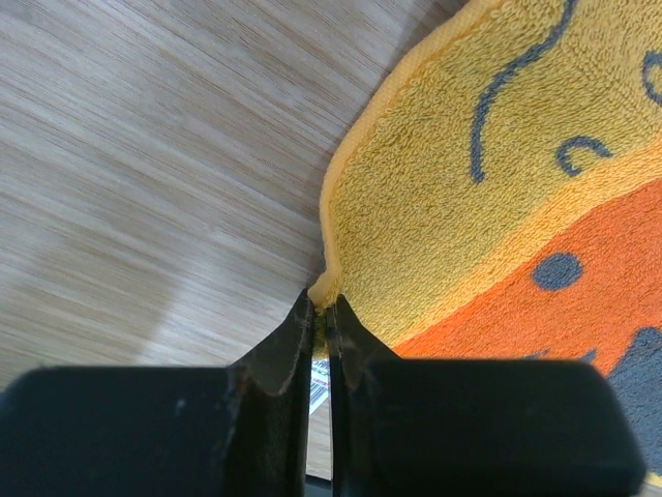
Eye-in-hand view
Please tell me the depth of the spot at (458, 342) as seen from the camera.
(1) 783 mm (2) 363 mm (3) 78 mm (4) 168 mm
(4) 168 mm
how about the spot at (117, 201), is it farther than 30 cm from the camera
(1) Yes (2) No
(2) No
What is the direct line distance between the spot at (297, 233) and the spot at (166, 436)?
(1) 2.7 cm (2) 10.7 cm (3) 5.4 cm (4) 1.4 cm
(2) 10.7 cm
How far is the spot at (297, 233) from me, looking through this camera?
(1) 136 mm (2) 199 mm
(1) 136 mm
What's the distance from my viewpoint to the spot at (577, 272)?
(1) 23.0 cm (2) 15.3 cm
(2) 15.3 cm
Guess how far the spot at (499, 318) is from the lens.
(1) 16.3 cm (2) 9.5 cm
(1) 16.3 cm
